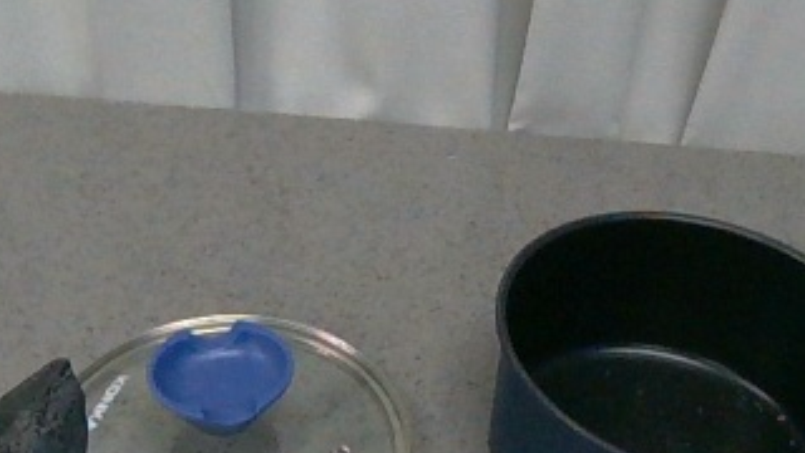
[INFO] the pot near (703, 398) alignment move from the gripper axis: Right by 14.0 centimeters, down by 26.3 centimeters
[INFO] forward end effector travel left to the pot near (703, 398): 30.8 centimeters
